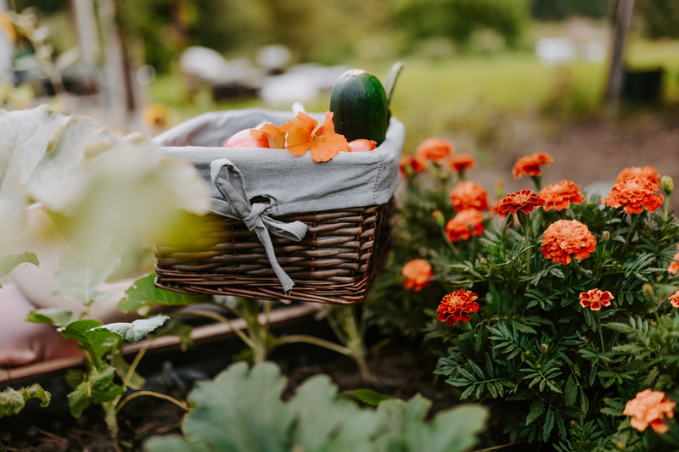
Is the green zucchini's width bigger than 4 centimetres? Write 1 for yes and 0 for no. 1
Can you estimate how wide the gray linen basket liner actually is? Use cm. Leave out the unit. 27.5
